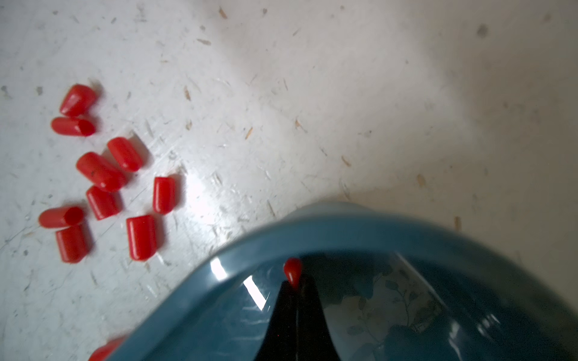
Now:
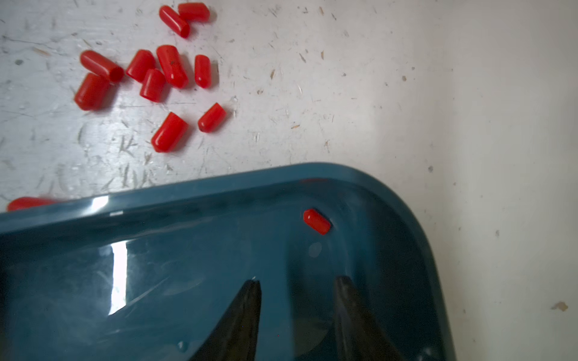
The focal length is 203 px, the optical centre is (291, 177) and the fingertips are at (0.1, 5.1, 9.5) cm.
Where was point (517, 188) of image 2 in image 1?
out of view
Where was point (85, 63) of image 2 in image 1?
[47, 225]
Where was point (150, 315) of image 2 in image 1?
out of view
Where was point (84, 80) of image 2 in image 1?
[57, 240]
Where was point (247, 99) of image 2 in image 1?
[182, 144]
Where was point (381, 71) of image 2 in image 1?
out of view
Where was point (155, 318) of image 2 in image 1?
out of view
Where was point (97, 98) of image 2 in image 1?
[78, 246]
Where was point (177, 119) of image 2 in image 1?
[137, 220]
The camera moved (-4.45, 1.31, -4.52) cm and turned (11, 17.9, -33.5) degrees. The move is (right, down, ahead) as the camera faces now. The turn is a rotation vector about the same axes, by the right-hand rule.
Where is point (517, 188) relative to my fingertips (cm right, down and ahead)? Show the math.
In image 1: out of view, so can't triangulate
Estimated depth ~ 18.2 cm
Right of the camera = (x - centre x) * depth / focal length = (517 - 291) * 18.2 / 203 = 20.3 cm
Down from the camera = (y - centre y) * depth / focal length = (188 - 177) * 18.2 / 203 = 1.0 cm
From the fingertips = (right, down, depth) - fingertips = (20.3, 1.0, 18.2) - (0.1, 5.1, 9.5) = (20.2, -4.1, 8.7) cm
Between the fingers? no
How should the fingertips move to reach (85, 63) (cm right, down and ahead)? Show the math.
In image 1: (47, 225)
Lens distortion: small
With the camera's turn undone = (47, 225) rotated by (-11, -17.9, 33.5) degrees = (-194, 40)
Disparity in x = -194 - 85 = -279 px
Pixels from centre = -194 - 291 = -485 px
Depth = (focal length * move right - pixels from centre * move ahead) / disparity = (203 * (-4.45) - (-485) * (-4.52)) / (-279) = (-903.35 - 2192.2) / (-279) = -3095.55 / (-279) = 11.1 cm
Right of the camera ~ -11.3 cm
Down from the camera ~ -5.9 cm
From the fingertips = (right, down, depth) - fingertips = (-11.3, -5.9, 11.1) - (0.1, 5.1, 9.5) = (-11.4, -11.0, 1.6) cm
Between the fingers? no
